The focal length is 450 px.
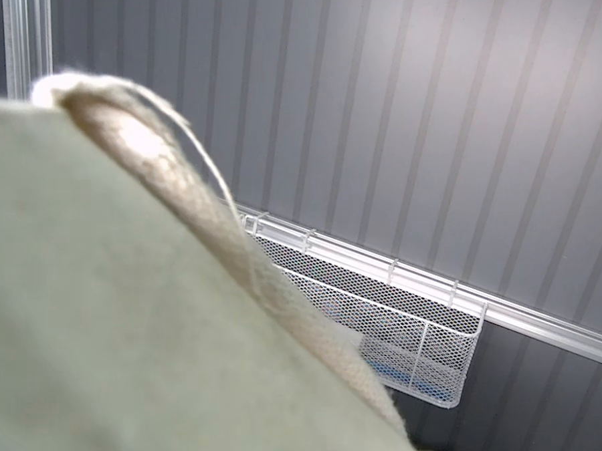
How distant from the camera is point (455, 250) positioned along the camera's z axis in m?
0.626

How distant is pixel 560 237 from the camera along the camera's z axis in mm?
553

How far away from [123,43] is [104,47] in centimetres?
3.9

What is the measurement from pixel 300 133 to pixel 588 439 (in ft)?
2.038

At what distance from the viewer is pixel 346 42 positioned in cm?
64.5

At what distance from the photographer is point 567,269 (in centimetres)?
55.5

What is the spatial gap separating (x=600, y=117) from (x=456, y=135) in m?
0.184

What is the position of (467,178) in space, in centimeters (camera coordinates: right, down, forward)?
(23.4, -6.2, 59.9)

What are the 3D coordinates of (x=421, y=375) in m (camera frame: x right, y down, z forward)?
(0.165, 0.193, 0.579)

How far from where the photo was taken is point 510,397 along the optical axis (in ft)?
2.064

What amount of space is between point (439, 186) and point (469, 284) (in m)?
0.144

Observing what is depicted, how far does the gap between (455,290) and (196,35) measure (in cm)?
52.0

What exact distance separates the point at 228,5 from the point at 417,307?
485 millimetres

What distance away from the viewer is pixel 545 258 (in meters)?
0.567

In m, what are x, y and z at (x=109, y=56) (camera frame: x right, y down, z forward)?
(-0.280, -0.240, 0.835)

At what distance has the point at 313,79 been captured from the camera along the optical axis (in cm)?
67.9

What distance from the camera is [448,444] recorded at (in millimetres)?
694

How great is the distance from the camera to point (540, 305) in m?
0.581
